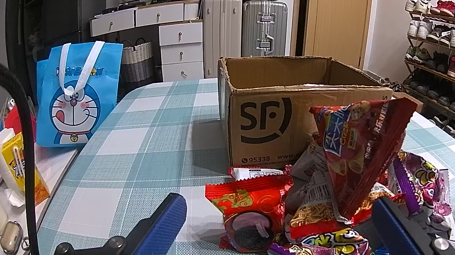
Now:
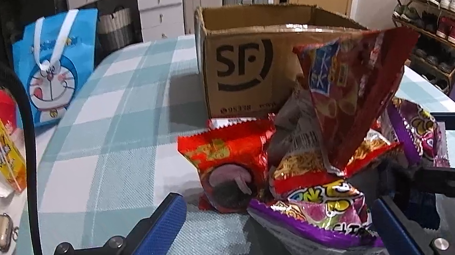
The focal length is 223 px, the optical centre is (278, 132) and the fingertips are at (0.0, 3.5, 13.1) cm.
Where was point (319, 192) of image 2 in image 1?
[328, 238]
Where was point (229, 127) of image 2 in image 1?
[252, 179]
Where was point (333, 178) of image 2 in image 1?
[341, 226]
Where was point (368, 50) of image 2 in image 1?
[374, 118]
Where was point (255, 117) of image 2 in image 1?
[274, 168]
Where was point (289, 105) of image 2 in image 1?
[305, 157]
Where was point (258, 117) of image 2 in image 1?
[276, 168]
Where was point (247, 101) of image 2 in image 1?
[266, 153]
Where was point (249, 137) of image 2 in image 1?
[270, 190]
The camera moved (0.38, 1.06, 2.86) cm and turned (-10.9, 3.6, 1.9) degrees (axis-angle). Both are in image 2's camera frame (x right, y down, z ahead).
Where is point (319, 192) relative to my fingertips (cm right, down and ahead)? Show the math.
In image 1: (328, 238)
Lens distortion: too large to triangulate
Depth ≈ 14.5 cm
Right of the camera ≈ 2.8 cm
Down from the camera ≈ 4.1 cm
Offset = (right, down, depth) − fingertips = (2.8, 4.1, 14.5) − (0.0, 3.5, 13.1) = (2.8, 0.6, 1.4) cm
Between the fingers? maybe
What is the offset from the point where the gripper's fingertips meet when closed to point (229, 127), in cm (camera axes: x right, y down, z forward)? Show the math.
In image 1: (252, 179)
Lens distortion: small
With the camera's turn undone = (252, 179) rotated by (10.9, -3.6, -1.9) degrees = (239, 137)
Shift in x = 239 − 229 = 10 px
Pixels from centre = 239 − 278 = -39 px
Depth = (focal length × move right − pixels from centre × move ahead) ÷ shift = (223 × 0.38 − (-39) × 2.86) ÷ 10 = (84.74 − (-111.54)) ÷ 10 = 196.28 ÷ 10 = 19.6 cm
Right of the camera = (x − centre x) × depth ÷ focal length = (229 − 278) × 19.6 ÷ 223 = -4.3 cm
Down from the camera = (y − centre y) × depth ÷ focal length = (127 − 132) × 19.6 ÷ 223 = -0.4 cm
Offset = (right, down, depth) − fingertips = (-4.3, -0.4, 19.6) − (0.0, 3.5, 13.1) = (-4.3, -3.9, 6.5) cm
Between the fingers? no
